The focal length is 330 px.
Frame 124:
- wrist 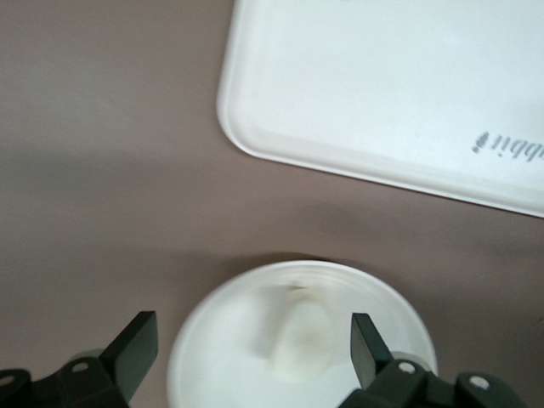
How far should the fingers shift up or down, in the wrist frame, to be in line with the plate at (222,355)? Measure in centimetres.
down 6.3 cm
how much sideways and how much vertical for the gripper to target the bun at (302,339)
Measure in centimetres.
right 3.1 cm, down 4.3 cm
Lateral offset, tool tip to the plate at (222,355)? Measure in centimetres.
left 3.1 cm
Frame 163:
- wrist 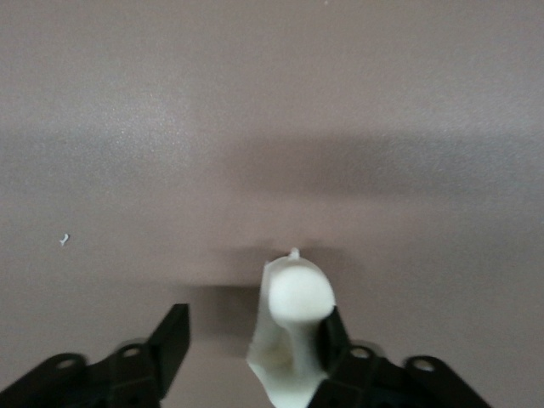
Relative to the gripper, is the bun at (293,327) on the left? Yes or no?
no
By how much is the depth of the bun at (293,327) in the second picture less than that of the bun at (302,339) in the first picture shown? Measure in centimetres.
10.9 cm
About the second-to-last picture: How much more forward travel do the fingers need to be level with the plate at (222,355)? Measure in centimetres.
9.0 cm
